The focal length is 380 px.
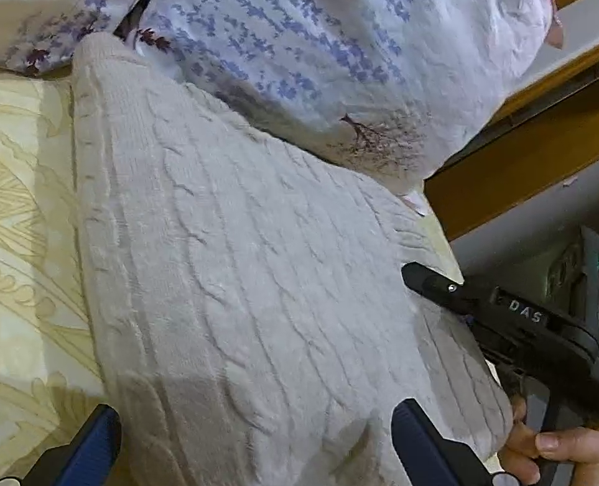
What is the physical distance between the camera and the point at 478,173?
149.4cm

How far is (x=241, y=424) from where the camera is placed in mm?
95

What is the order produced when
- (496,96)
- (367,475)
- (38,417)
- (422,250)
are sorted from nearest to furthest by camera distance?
(38,417) < (367,475) < (422,250) < (496,96)

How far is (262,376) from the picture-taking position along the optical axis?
0.352ft

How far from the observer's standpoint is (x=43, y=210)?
12.4 cm

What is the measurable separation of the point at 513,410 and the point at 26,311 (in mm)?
253

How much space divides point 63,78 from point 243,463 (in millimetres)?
204

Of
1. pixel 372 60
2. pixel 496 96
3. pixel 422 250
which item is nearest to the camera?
pixel 372 60

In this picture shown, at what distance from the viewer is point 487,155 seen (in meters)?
1.467

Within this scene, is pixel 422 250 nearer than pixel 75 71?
No

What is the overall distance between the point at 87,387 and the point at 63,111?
0.134m

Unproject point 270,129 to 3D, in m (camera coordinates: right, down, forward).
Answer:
(-0.019, -0.080, 0.261)

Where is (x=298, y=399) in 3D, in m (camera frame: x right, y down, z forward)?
(0.000, 0.048, 0.113)

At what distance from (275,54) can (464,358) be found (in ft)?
0.667

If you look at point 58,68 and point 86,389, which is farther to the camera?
point 58,68

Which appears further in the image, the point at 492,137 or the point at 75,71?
the point at 492,137

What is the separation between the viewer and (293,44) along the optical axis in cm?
20.5

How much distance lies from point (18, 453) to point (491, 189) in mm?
1682

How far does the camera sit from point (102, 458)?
0.079m

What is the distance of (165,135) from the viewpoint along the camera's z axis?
140mm

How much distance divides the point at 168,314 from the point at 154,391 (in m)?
0.022

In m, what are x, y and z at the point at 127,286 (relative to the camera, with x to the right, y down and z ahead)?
(-0.050, 0.012, 0.103)

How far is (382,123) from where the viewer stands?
0.957 ft
